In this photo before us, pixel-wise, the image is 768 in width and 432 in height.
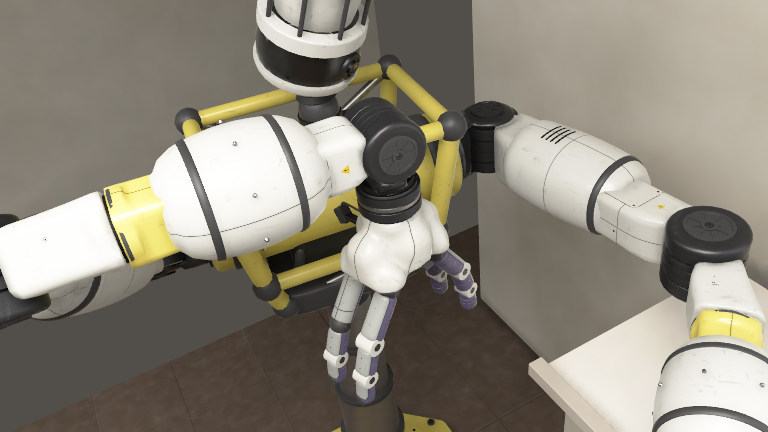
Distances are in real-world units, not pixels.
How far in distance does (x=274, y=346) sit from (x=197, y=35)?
1.705m

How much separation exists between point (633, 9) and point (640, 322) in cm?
65.8

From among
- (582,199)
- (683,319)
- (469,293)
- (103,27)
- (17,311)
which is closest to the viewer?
(17,311)

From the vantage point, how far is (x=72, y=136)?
3.299 metres

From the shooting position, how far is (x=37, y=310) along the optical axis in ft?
2.277

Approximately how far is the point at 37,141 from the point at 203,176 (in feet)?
9.801

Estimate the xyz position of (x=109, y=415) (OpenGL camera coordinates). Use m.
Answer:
(-0.992, -0.721, -2.386)

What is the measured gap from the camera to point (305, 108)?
1111mm

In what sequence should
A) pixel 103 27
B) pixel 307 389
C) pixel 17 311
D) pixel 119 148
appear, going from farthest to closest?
1. pixel 119 148
2. pixel 103 27
3. pixel 307 389
4. pixel 17 311

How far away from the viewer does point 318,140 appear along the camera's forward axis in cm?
74.7

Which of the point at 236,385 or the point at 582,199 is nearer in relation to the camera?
the point at 582,199

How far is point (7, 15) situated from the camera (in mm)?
2909

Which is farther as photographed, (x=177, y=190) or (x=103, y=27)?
(x=103, y=27)

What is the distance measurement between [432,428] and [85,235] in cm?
168.2

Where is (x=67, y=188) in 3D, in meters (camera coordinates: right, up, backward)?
(-1.638, 0.142, -3.416)

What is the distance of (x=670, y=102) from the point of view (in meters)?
1.406

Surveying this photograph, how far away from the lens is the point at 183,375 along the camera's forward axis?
8.200ft

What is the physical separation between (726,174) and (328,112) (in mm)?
830

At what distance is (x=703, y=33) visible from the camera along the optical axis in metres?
1.271

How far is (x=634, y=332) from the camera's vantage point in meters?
1.259

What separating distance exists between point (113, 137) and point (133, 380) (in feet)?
4.700

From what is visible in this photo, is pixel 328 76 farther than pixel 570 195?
No

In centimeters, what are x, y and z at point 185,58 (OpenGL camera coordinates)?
(-101.5, 80.6, -337.7)
